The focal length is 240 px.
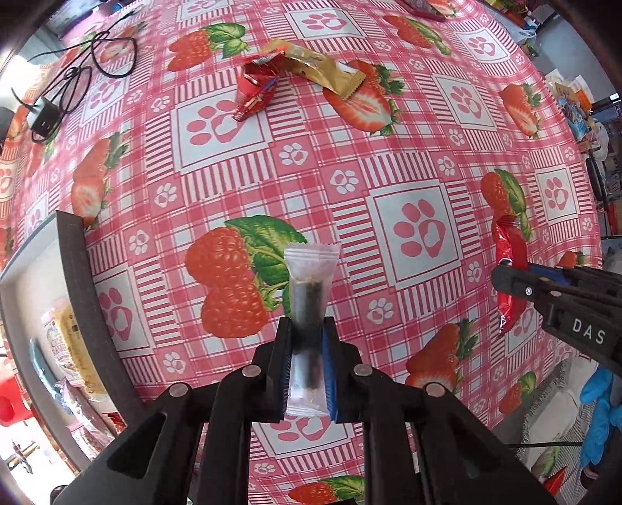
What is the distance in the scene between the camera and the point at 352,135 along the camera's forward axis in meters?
0.161

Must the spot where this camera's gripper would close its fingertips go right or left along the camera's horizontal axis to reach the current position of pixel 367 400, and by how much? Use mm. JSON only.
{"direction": "right", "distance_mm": 20}

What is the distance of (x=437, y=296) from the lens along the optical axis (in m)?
0.167

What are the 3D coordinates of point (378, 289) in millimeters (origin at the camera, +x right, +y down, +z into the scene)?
(51, 18, 164)

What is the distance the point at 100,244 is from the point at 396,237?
0.786 ft

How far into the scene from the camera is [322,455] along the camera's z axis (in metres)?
0.162

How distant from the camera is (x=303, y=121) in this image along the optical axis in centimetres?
15.9

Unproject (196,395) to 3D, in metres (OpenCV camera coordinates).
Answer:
(-0.038, 0.045, 0.068)

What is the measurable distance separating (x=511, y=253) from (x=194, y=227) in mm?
223

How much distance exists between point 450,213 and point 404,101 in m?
0.110

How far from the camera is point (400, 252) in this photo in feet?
0.538

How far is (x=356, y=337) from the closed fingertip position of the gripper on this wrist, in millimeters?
52

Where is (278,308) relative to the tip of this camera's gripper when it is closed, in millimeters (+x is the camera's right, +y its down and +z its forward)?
(-18, -6, 28)

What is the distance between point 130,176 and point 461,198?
0.920 ft

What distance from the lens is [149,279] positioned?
0.150 metres

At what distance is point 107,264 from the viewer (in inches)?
5.81

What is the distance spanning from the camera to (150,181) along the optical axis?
15.0 cm

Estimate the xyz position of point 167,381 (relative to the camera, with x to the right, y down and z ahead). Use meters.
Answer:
(-0.110, 0.093, 0.151)

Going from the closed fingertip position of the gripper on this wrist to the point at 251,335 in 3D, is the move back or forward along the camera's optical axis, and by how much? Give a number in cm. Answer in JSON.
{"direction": "forward", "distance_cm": 2.7}

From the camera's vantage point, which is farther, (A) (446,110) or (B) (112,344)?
(A) (446,110)

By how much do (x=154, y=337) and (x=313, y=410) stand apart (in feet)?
0.418

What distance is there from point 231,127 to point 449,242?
7.65 inches

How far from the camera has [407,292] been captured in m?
0.165
